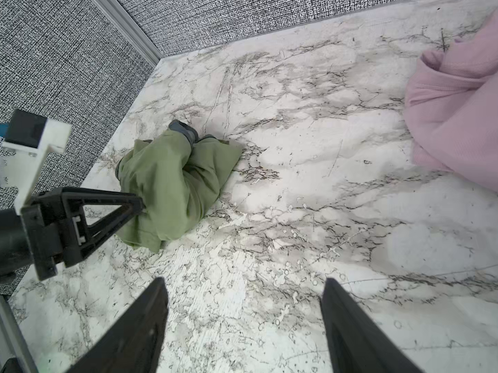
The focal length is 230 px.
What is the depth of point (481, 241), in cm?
19.9
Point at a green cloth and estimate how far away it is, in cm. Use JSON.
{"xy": [176, 175], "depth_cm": 30.1}
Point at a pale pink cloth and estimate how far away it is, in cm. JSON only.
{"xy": [494, 113], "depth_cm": 18.2}
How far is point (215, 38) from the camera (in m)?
0.63
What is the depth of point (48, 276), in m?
0.21
